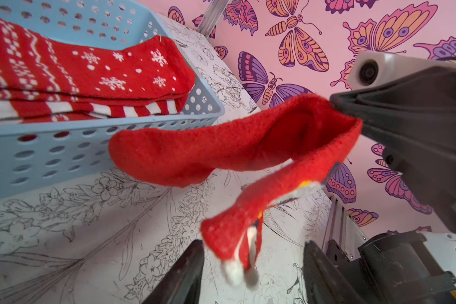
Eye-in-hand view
the basket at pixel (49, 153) distance from fingertips = 0.149m
